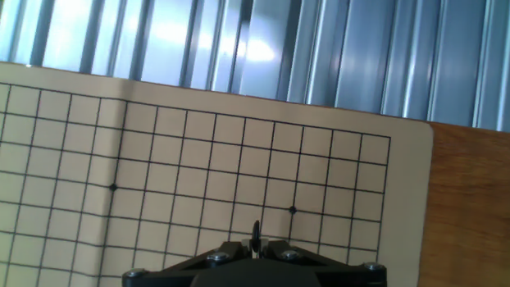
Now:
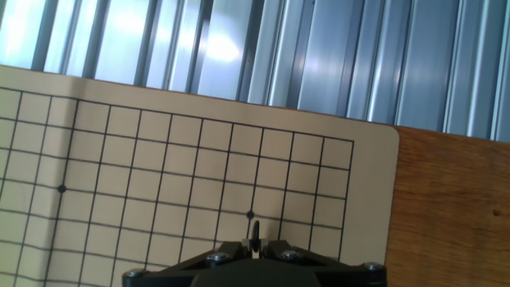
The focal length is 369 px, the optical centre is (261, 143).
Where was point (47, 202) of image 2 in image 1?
[99, 201]
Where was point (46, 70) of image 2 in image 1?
[93, 72]
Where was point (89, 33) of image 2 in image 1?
[134, 36]
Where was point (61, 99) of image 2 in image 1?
[111, 101]
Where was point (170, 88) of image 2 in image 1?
[213, 89]
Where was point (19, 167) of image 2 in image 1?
[71, 167]
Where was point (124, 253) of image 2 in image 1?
[173, 248]
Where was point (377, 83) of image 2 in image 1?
[411, 80]
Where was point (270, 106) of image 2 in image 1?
[309, 104]
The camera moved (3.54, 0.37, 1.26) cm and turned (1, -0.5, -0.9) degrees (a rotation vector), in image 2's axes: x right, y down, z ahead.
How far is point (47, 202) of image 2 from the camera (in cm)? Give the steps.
In image 1: (99, 201)
Lens distortion: small
Corrected for the turn = (99, 201) rotated by (-1, 0.5, 0.9) degrees = (101, 205)
Parallax in x = 101 − 47 = 54 px
Pixels from centre = 101 − 261 = -160 px
Depth = (focal length × move right − pixels from centre × move ahead) / parallax = (369 × 3.54 − (-160) × 1.26) / 54 = (1306.26 − (-201.6)) / 54 = 1507.86 / 54 = 27.9 cm
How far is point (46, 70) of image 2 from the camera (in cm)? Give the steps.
In image 1: (93, 72)
Lens distortion: small
Corrected for the turn = (93, 72) rotated by (-1, 0.5, 0.9) degrees = (98, 76)
Parallax in x = 98 − 46 = 52 px
Pixels from centre = 98 − 261 = -163 px
Depth = (focal length × move right − pixels from centre × move ahead) / parallax = (369 × 3.54 − (-163) × 1.26) / 52 = (1306.26 − (-205.38)) / 52 = 1511.64 / 52 = 29.1 cm
